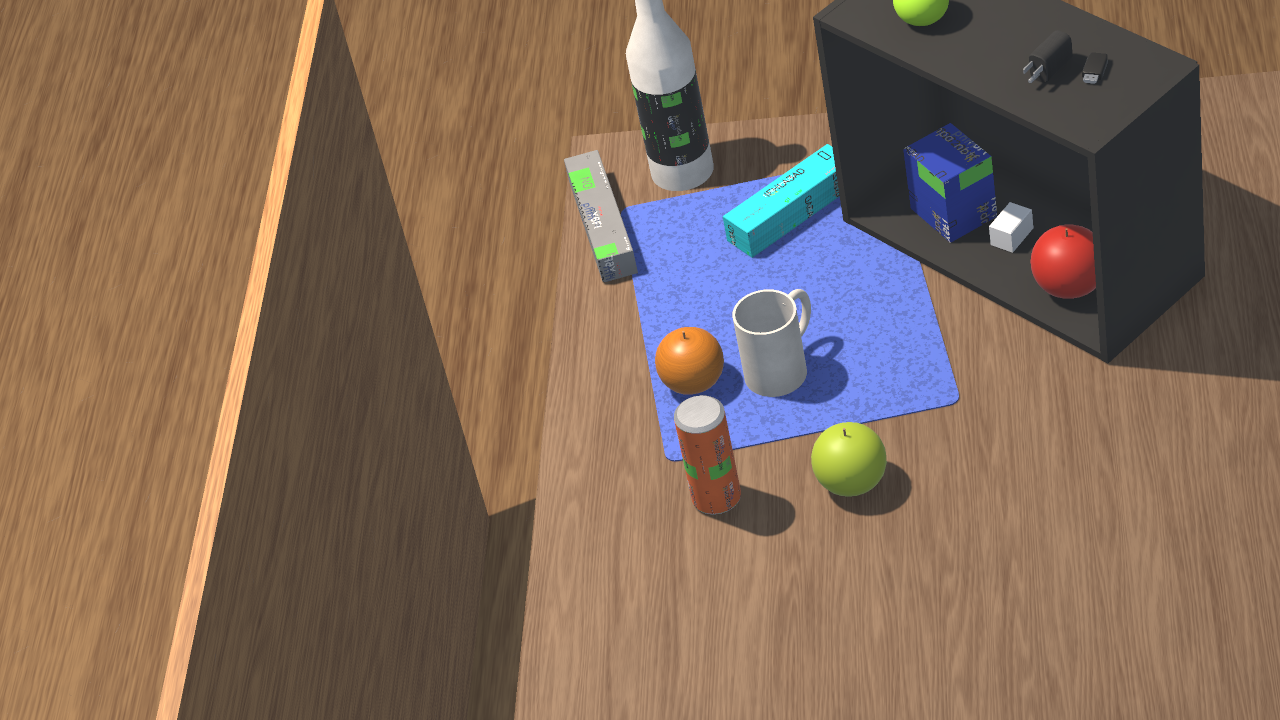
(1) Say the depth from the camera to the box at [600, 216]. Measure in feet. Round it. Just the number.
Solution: 11
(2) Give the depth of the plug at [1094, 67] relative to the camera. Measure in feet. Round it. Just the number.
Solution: 9
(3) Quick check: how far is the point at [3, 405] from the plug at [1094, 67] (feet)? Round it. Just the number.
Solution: 7
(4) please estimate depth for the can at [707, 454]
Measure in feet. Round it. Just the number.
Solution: 9
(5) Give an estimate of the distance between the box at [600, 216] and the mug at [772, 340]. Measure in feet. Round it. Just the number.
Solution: 1
